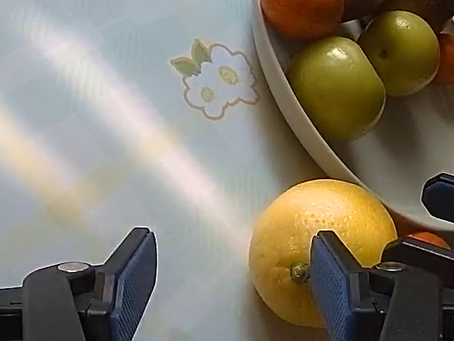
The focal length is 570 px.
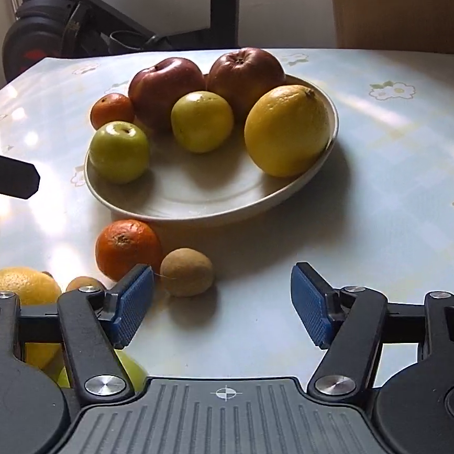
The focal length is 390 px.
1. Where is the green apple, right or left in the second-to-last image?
right
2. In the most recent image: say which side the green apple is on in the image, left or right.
left
